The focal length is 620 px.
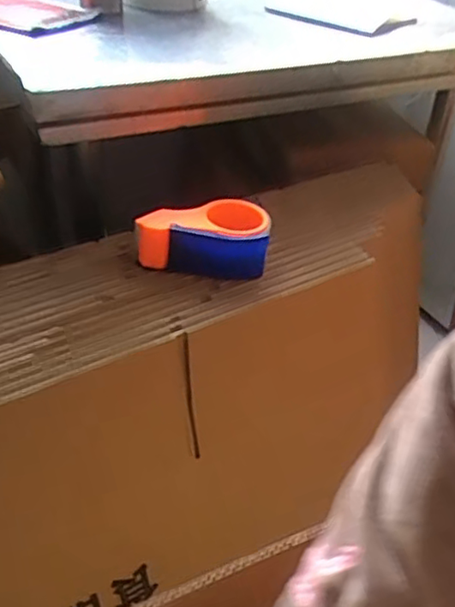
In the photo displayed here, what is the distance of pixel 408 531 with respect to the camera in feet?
0.940

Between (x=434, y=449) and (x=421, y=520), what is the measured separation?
3.3 cm

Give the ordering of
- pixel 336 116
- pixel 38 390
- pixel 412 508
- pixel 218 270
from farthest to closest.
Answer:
1. pixel 336 116
2. pixel 218 270
3. pixel 38 390
4. pixel 412 508

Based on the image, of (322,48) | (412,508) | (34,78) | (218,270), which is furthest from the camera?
(322,48)

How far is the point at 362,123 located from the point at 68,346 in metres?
0.696

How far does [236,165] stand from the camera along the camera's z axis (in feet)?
3.214

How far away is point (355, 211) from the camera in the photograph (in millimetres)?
1171

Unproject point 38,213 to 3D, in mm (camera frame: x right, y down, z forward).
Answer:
(-251, -119, 828)

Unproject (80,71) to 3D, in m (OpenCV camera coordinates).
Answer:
(-0.232, -0.366, 0.991)

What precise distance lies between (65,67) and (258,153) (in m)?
0.322

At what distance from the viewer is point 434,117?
3.763ft

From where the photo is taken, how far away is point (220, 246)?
29.57 inches

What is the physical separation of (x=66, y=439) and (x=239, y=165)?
1.719 feet

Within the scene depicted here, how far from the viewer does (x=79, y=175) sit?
0.800 m

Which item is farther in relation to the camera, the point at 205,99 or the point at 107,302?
the point at 205,99

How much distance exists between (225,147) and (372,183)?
1.198ft

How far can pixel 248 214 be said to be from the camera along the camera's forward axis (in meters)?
0.779

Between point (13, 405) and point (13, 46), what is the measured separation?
0.486 metres

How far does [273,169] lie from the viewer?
3.406 feet

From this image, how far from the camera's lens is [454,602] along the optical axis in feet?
0.929

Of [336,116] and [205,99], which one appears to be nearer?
[205,99]

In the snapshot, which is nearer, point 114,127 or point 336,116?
point 114,127

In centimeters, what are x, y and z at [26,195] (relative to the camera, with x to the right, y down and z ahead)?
(-25.2, -13.4, 78.2)
